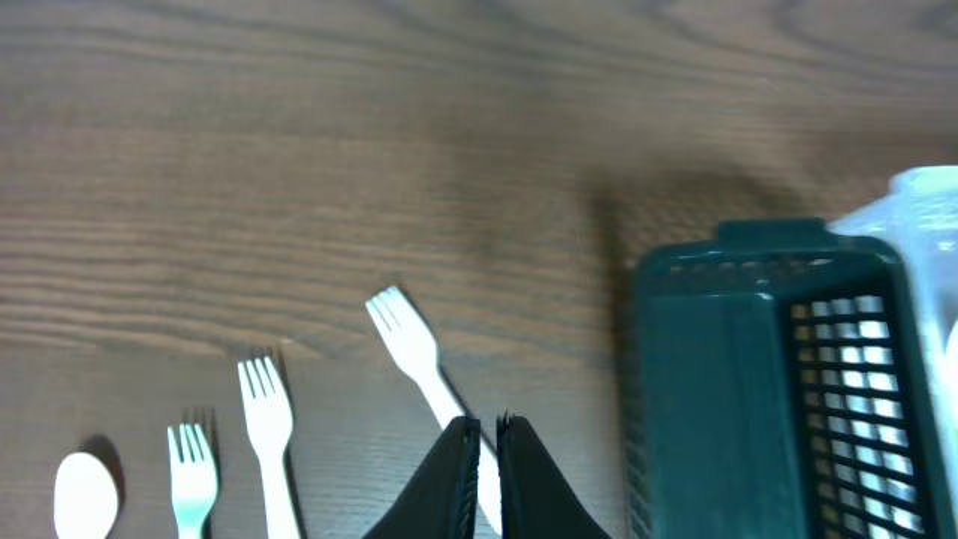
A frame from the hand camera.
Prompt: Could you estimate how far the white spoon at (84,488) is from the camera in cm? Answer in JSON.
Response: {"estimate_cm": 27.5}

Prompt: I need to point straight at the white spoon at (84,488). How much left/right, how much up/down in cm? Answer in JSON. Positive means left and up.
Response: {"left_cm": 22.7, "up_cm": -16.1}

